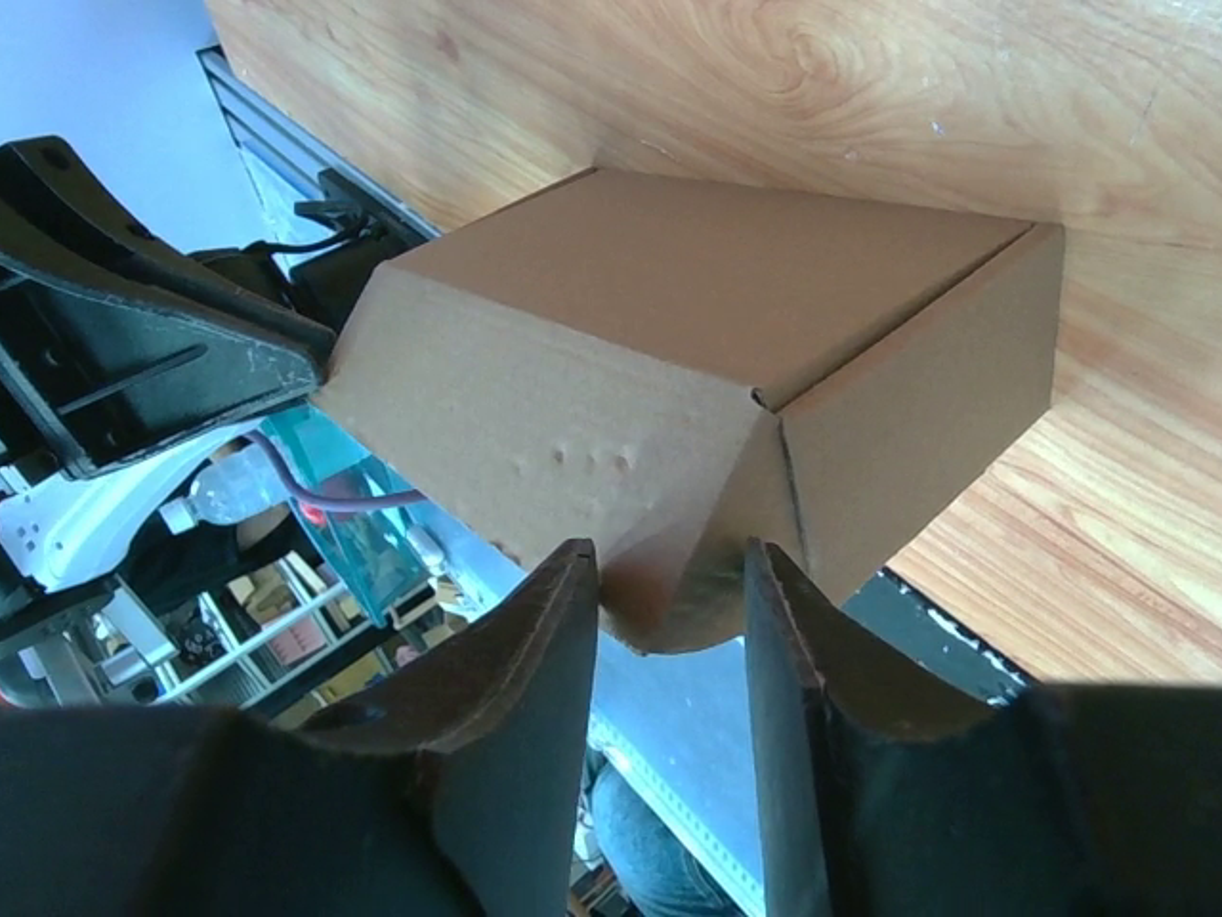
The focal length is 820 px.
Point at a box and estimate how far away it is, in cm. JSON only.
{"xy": [674, 367], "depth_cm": 15.3}
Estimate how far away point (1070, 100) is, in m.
0.165
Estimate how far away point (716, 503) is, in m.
0.140
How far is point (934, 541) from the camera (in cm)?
27.2
